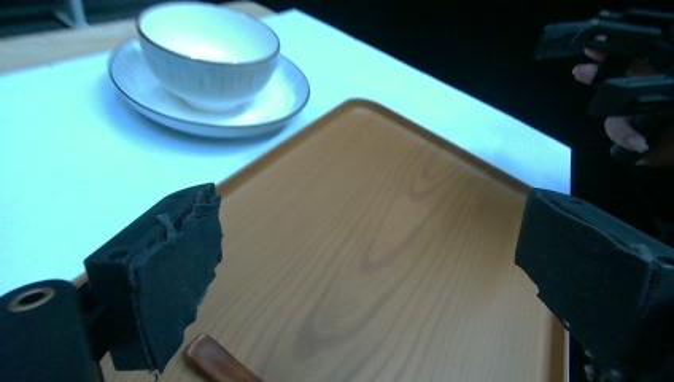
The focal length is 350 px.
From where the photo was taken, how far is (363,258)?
25.4 centimetres

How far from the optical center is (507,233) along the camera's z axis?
318 millimetres

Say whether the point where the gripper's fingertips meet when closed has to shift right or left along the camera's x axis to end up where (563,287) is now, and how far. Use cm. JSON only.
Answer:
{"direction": "right", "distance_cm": 4.0}

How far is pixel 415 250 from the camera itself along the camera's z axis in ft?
0.90

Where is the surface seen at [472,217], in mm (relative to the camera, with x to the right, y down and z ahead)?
(129, 25, 322)

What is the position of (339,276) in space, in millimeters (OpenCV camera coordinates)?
(3, 59, 238)

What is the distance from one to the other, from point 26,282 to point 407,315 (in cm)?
22.2

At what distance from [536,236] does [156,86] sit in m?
0.34

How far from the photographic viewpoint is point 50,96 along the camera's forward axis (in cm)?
29.4

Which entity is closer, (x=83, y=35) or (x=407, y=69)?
(x=83, y=35)

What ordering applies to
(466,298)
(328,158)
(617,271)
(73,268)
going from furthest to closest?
(328,158)
(466,298)
(73,268)
(617,271)

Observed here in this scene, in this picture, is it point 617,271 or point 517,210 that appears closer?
point 617,271

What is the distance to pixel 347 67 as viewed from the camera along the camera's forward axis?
0.49 m

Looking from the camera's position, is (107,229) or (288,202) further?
(288,202)

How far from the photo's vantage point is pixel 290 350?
0.634 ft

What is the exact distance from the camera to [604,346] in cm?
6.6

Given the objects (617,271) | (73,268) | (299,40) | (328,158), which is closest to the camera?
(617,271)

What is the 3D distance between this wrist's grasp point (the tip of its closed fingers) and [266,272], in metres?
0.13

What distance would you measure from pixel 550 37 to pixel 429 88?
0.26 m

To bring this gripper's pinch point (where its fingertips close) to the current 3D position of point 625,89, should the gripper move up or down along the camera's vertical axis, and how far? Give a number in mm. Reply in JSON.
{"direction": "up", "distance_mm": 68}

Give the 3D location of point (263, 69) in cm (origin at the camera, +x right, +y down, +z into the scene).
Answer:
(-6.1, -10.2, 28.8)

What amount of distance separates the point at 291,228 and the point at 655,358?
0.704 feet

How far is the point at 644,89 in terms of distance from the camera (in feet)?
0.68

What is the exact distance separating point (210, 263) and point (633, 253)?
0.293ft

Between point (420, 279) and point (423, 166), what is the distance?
0.14 meters

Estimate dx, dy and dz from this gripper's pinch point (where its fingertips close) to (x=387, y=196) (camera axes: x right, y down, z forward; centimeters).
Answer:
(3.6, -0.1, 19.8)

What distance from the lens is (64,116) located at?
280mm
